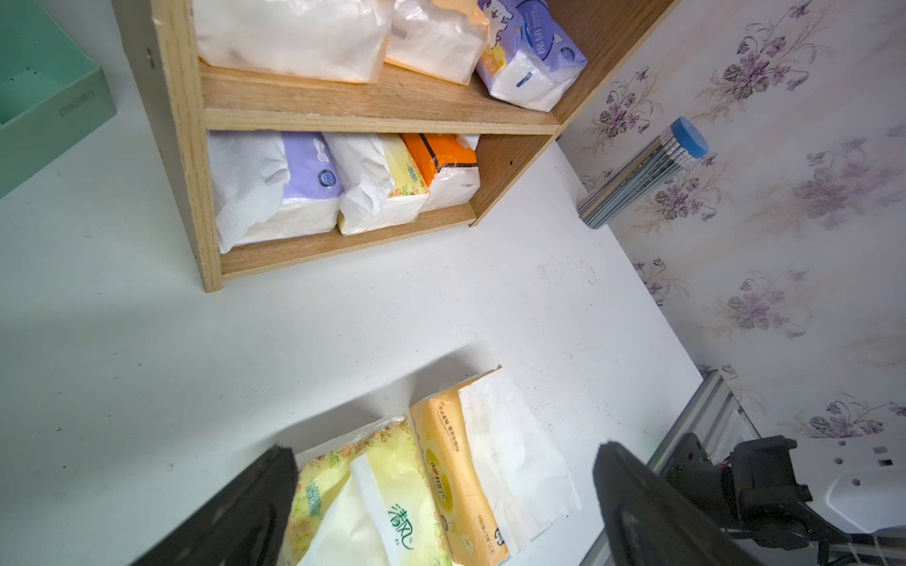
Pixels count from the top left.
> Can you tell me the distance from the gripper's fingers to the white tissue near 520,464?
Roughly 8.3 in.
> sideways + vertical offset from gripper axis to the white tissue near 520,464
Right by 2.5 in; down by 6.6 in.
